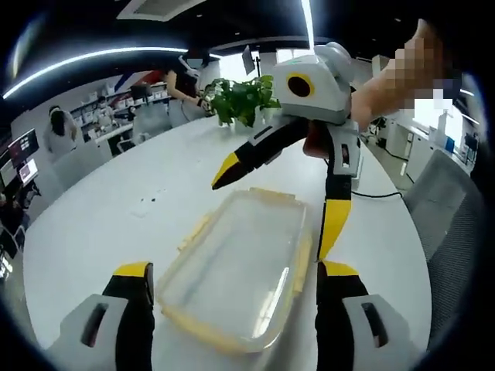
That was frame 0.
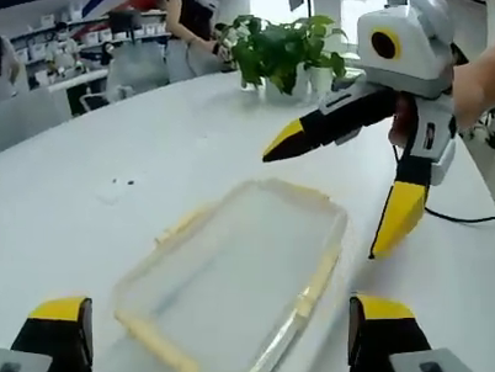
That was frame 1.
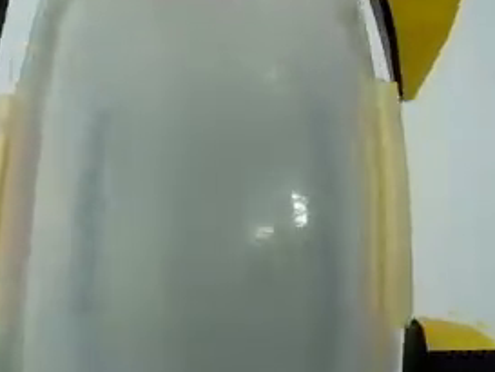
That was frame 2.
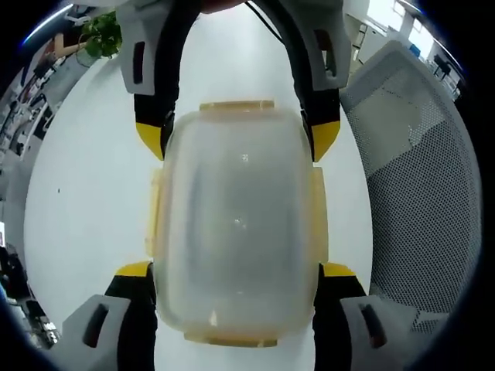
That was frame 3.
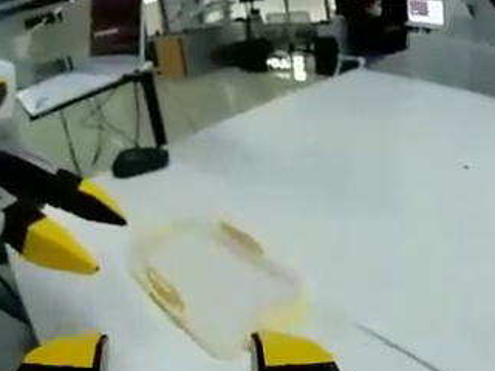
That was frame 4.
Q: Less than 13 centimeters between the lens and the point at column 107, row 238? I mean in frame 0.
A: No.
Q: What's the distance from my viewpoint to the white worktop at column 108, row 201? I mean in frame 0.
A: 34.2 centimeters.
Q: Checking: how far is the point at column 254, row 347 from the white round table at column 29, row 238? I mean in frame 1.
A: 32.1 centimeters.
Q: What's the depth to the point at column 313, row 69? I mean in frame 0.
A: 10.4 centimeters.
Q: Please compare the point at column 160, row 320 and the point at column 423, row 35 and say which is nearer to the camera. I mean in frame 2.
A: The point at column 423, row 35.
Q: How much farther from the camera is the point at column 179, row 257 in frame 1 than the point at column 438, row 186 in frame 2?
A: 9.8 centimeters.
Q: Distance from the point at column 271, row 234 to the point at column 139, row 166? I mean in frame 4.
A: 27.1 centimeters.
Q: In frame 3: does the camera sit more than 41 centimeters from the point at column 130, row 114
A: No.
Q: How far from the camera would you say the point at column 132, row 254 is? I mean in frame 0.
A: 20.8 centimeters.
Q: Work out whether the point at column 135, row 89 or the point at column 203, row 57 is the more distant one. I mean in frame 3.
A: The point at column 203, row 57.
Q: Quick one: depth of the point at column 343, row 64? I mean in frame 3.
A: 5.5 centimeters.
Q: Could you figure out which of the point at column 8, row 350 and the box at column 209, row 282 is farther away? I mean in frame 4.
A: The box at column 209, row 282.
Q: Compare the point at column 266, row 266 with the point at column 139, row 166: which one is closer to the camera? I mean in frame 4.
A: The point at column 266, row 266.
